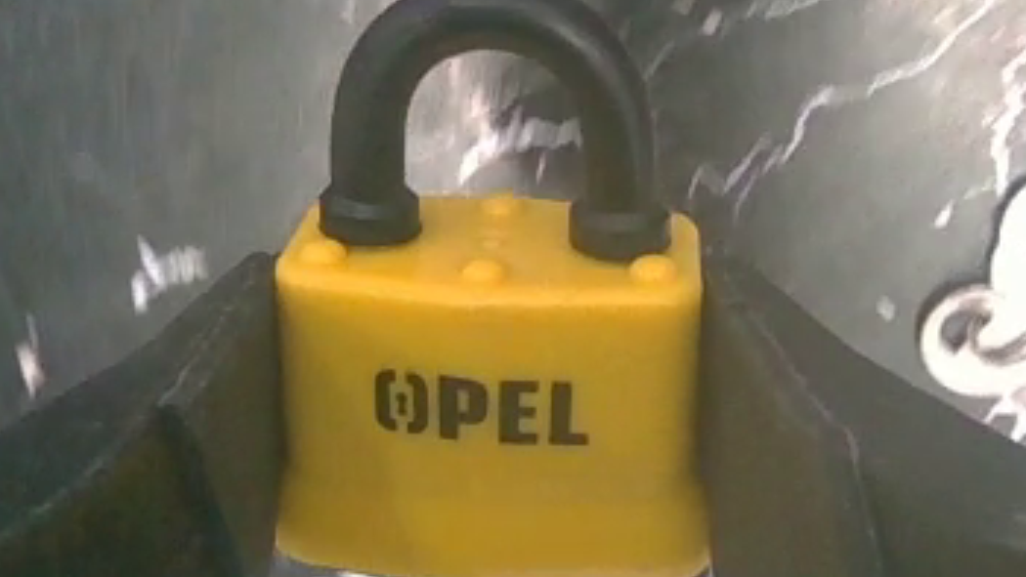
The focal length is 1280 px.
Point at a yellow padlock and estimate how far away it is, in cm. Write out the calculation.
Pixel: (491, 317)
Opposite edges: (280, 287), (699, 282)
Size in the image = √((699 − 280)² + (287 − 282)²) = 419 px
True size ≈ 4.2 cm
Distance = focal length × true size / size in the image = 1280 × 4.2 / 419 = 12.8 cm
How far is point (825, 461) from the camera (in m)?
0.085
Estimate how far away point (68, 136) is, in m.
0.225
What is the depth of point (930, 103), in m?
0.197
